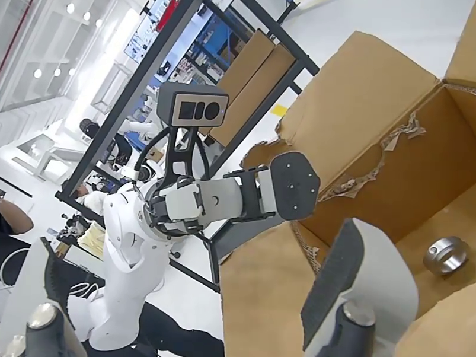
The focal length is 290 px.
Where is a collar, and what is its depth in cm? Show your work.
Position in the image: (446, 254)
Edge pixels: (431, 271), (462, 240)
Size in the image = sqrt((462 - 431)**2 + (271 - 240)**2) = 44 px
Real size ~ 5.1 cm
Depth = focal length * real size / size in the image = 290 * 5.1 / 44 = 33.6 cm
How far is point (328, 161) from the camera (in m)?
0.372
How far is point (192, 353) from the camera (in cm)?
113.8
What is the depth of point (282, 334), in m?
0.289
